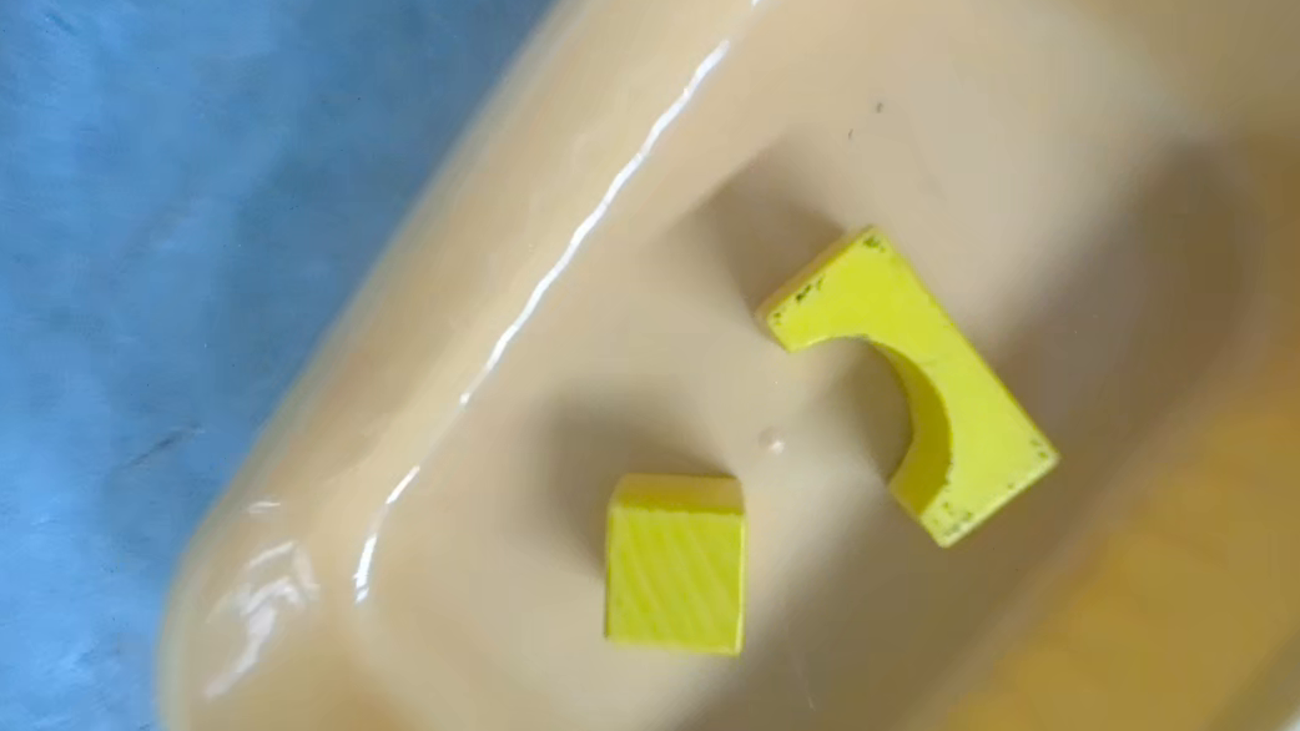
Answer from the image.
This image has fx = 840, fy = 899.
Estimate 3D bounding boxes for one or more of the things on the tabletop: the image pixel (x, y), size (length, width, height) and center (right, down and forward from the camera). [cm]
- yellow rectangular block: [675, 544]; [3.0, 2.8, 3.5]; [0.7, 3.9, 19.7] cm

